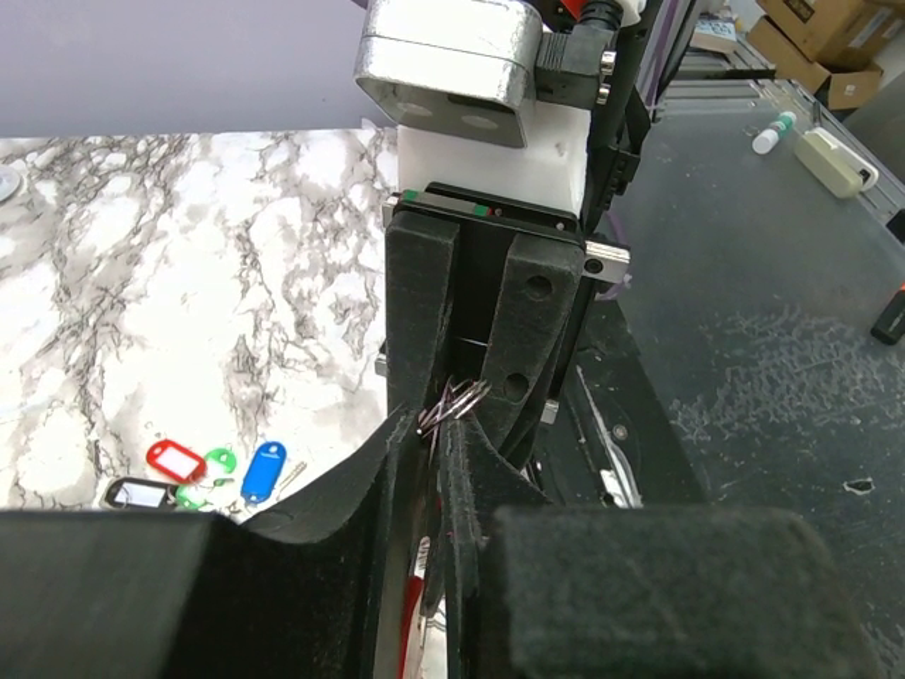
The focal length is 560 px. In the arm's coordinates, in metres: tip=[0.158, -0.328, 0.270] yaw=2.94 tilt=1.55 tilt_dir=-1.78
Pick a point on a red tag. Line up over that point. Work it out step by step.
Red tag: at (171, 459)
Spot straight below the gripper: (425, 462)
Offset right in the picture ≈ -0.172 m
Offset up in the picture ≈ 0.105 m
Picture right, in the arm's axes = (cos(yaw), sin(yaw)) = (cos(2.94), sin(2.94)) = (-0.980, 0.200)
Picture up, in the arm's axes = (-sin(yaw), cos(yaw)) = (-0.200, -0.980)
Move = offset right * picture right + offset up * picture up = -0.172 * (-0.980, 0.200) + 0.105 * (-0.200, -0.980) = (0.148, -0.137) m
Goal = tip + move = (0.158, -0.328) + (0.148, -0.137) = (0.306, -0.465) m
Distance to move = sqrt(0.148^2 + (-0.137)^2) = 0.202 m
Already lined up (within 0.02 m)? 0.202 >= 0.02, so no
